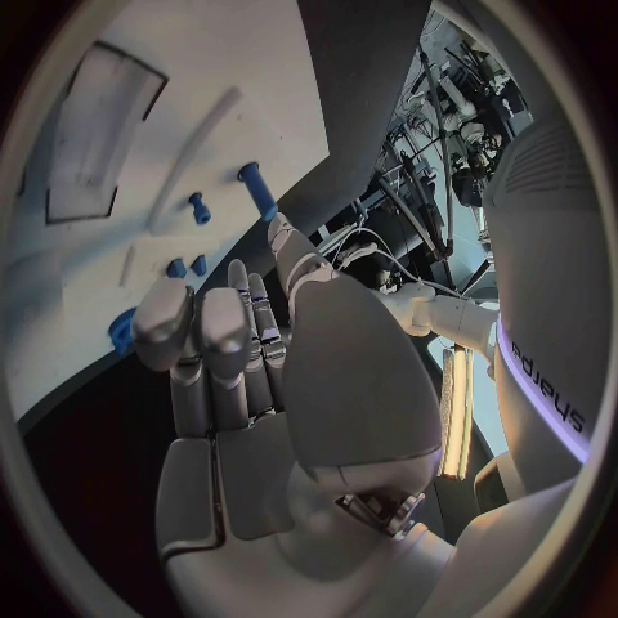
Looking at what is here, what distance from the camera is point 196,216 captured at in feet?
0.373

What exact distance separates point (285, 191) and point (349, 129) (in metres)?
0.115

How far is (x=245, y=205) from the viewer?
186 millimetres

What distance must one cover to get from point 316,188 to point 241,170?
0.206 m

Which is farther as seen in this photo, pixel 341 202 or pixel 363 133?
pixel 341 202

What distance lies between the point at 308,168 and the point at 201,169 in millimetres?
157

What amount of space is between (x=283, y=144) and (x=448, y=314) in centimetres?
42.6

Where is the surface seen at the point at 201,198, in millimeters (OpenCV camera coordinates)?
(-89, -76, 123)

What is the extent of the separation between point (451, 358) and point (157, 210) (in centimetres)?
79.3

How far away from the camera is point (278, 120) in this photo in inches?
4.31

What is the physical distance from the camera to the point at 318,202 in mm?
381

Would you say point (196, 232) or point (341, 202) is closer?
point (196, 232)

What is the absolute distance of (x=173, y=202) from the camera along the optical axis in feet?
0.334

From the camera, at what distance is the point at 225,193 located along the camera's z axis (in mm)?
142

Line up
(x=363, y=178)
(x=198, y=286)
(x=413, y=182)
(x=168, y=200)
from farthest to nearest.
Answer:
1. (x=413, y=182)
2. (x=363, y=178)
3. (x=198, y=286)
4. (x=168, y=200)

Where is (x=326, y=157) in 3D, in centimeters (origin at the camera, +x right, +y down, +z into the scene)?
(3.2, -17.5, 21.3)

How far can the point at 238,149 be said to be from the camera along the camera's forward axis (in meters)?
0.109

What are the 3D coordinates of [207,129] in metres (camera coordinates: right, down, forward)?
(-0.061, -0.091, 0.077)

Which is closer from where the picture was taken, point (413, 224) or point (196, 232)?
point (196, 232)

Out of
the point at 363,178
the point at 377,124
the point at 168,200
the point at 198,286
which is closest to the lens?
the point at 168,200

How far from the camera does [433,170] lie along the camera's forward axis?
37.89 inches

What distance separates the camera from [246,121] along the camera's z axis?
0.092 m

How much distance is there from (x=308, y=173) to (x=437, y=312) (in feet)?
1.240
